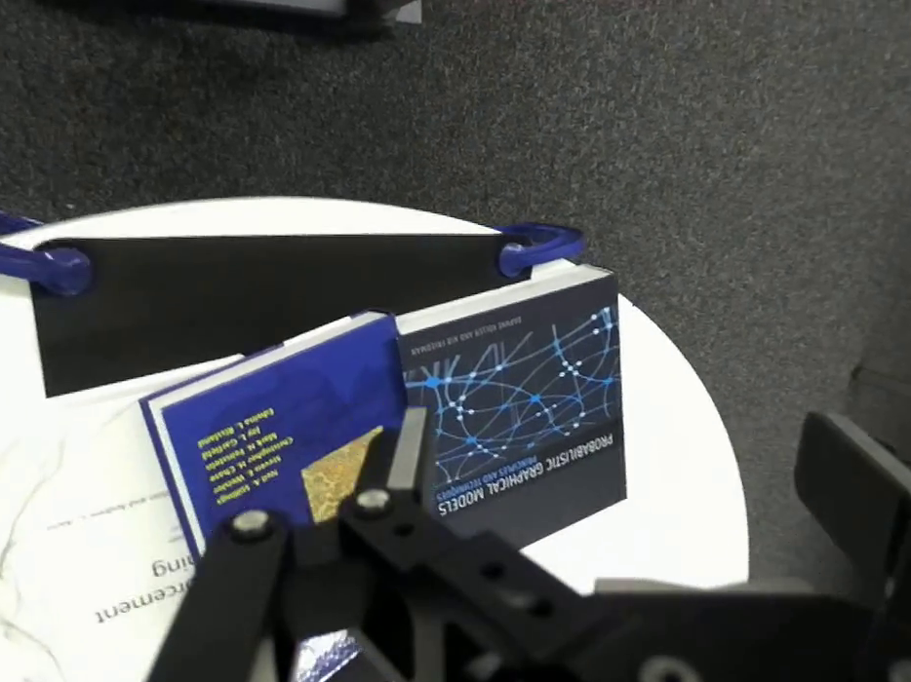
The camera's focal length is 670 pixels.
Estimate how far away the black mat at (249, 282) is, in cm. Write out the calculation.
Actual size: about 35.2 cm
Edge pixels: (35, 321), (515, 234)
Size in pixels = sqrt((515 - 35)^2 + (321 - 234)^2) = 488 px
Depth = focal length * actual size / size in pixels = 670 * 35.2 / 488 = 48.3 cm
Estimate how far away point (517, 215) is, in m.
1.41
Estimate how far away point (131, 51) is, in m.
1.01
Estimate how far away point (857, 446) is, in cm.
13.6
